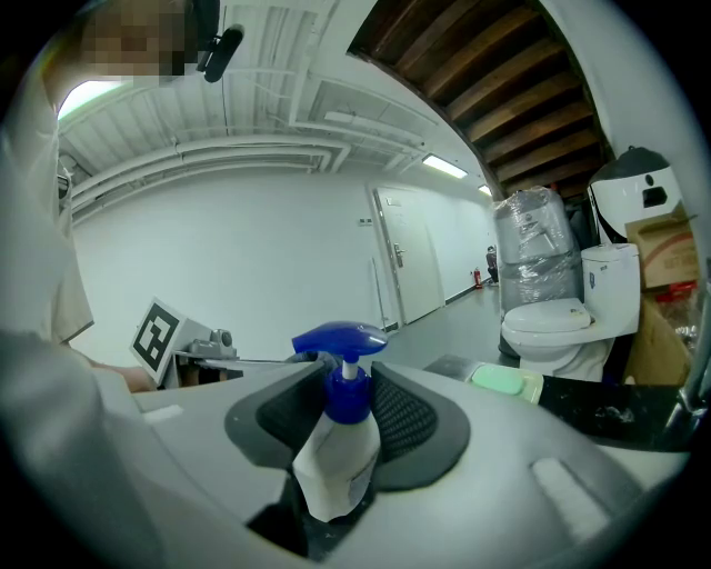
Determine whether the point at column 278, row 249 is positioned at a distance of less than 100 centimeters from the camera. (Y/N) N.
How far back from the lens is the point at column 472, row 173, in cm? 291.9 centimeters.
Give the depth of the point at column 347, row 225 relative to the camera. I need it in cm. 200.0 centimeters.
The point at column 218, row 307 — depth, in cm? 133.9 centimeters.
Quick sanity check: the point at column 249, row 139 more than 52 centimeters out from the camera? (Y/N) Y.
